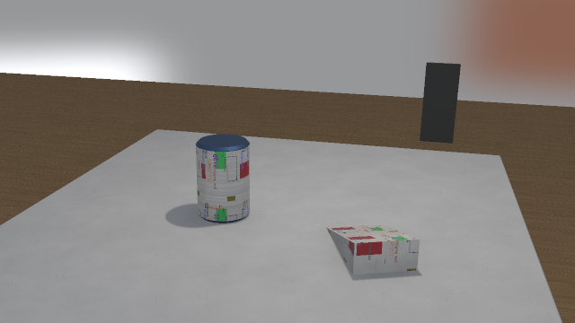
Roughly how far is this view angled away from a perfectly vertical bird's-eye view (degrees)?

72

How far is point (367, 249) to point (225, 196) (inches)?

8.8

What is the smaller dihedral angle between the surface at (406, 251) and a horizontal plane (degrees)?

90

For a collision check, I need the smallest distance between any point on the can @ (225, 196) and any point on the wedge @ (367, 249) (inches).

4.4

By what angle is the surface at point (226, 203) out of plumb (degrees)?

0

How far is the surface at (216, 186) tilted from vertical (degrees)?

0

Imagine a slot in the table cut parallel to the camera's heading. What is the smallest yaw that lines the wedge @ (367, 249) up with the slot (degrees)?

10

